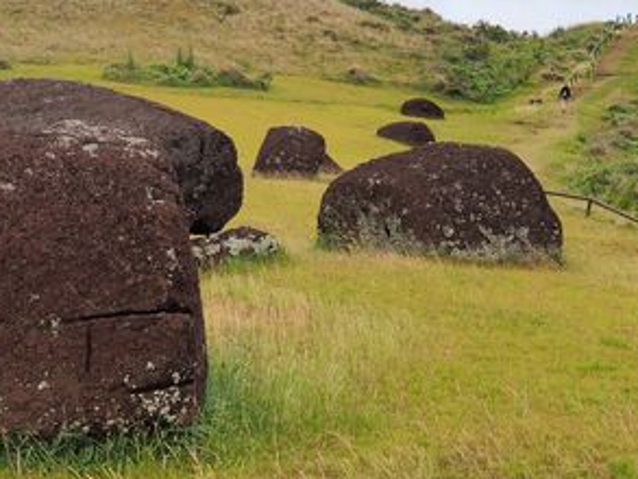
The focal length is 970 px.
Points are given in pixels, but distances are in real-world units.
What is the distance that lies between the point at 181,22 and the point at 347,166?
45.7m

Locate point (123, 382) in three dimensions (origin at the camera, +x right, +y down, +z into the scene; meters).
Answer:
(-1.43, 1.04, 7.02)

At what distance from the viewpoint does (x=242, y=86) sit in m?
57.3

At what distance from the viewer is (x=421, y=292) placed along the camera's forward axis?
14.8 metres

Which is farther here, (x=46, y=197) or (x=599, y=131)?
(x=599, y=131)

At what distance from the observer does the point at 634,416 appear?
8939mm

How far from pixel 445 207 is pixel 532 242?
5.82ft

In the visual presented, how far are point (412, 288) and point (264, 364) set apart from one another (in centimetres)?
604

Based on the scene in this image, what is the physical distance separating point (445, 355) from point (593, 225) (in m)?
17.7

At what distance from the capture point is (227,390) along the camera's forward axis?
8444mm

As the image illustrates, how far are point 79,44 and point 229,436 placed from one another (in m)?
60.6

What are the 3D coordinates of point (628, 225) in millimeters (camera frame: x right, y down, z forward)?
(8621, -444, 28403)

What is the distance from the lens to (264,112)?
156ft

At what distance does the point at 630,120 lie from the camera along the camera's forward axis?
52.8 m

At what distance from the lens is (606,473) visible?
7.48 metres

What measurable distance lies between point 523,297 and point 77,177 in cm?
934

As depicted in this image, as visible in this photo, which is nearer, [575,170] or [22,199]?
[22,199]

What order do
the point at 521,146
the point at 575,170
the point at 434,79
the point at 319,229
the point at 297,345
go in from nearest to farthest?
the point at 297,345 < the point at 319,229 < the point at 575,170 < the point at 521,146 < the point at 434,79

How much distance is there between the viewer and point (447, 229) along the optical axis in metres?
18.3

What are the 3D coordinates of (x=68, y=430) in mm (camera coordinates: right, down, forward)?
(-1802, 1365, 6899)

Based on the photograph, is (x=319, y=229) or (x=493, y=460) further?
(x=319, y=229)

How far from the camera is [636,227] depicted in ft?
91.1

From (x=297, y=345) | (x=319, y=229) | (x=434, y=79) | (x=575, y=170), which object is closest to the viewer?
(x=297, y=345)
